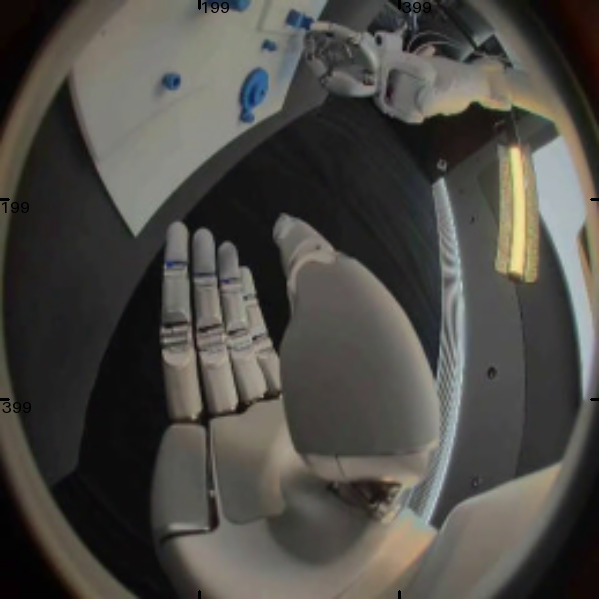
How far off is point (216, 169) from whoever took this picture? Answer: About 28.1cm.
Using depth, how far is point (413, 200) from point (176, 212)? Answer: About 195.0cm.
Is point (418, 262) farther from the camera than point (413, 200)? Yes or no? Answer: No.
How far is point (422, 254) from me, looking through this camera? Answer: About 118.5cm.
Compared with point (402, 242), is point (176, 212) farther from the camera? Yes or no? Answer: No.
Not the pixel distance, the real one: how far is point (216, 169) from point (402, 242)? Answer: About 121.6cm.
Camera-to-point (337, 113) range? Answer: About 113.5cm.
